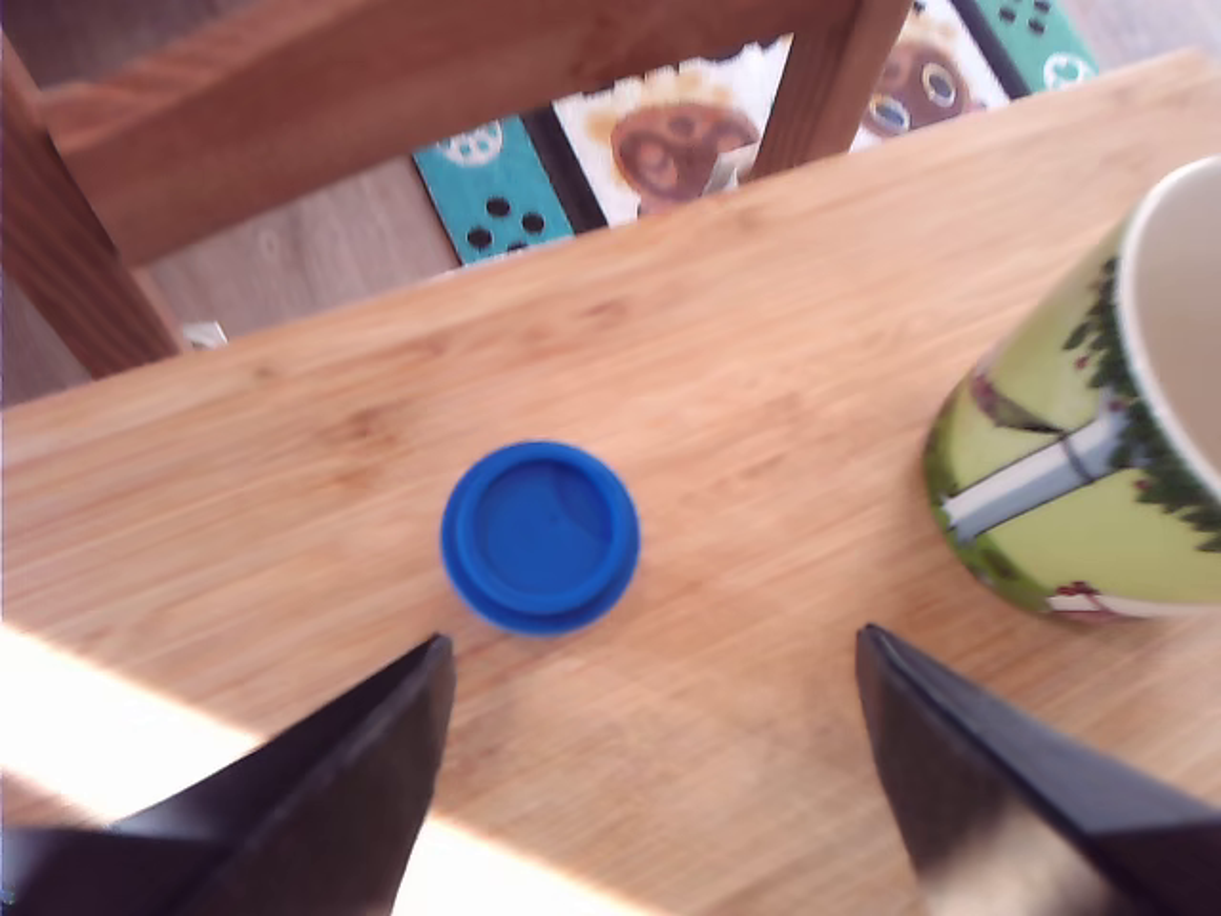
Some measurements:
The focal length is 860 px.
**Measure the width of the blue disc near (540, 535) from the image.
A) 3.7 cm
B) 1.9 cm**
A

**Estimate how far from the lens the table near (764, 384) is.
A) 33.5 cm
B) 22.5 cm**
B

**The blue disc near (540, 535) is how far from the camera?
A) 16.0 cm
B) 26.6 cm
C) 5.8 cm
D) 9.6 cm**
A

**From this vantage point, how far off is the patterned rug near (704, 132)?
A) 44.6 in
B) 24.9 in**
A

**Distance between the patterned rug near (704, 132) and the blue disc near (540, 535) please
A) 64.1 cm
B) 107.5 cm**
B

